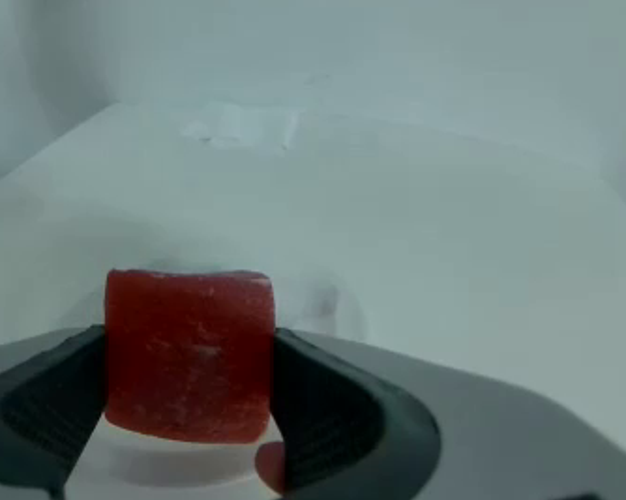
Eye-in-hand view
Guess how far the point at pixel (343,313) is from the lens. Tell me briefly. Depth: 0.187 meters.
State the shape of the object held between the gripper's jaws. Roughly square and blocky
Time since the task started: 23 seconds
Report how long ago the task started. 23 seconds
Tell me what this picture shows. It shows a gripper squeezing a red block-like object over a white surface.
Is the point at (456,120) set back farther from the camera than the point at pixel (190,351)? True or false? True.
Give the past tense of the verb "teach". The past tense of "teach" is "taught".
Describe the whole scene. A gripper with dark pads holds a red, blocky object above a pale surface. Part of another reddish thing shows just below it, and a small whitish item lies near the back. The background is plain and pale.
